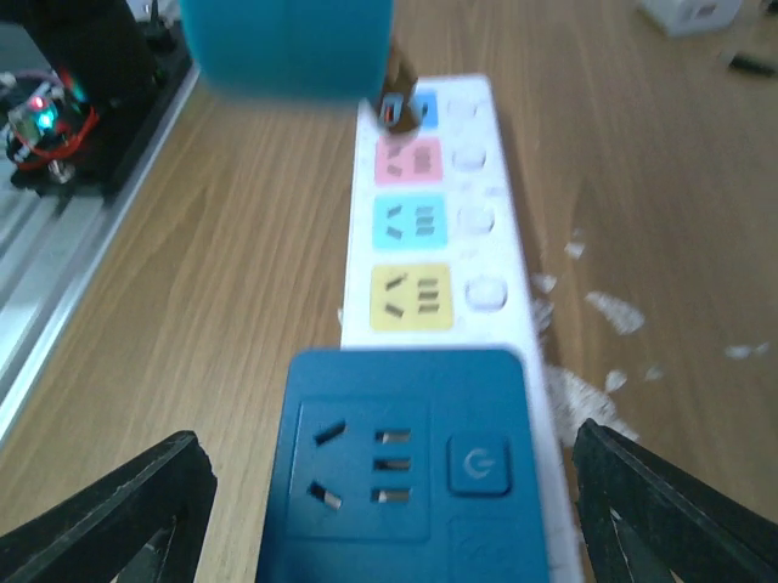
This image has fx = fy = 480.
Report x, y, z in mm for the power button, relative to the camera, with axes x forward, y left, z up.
(103, -19, -35)
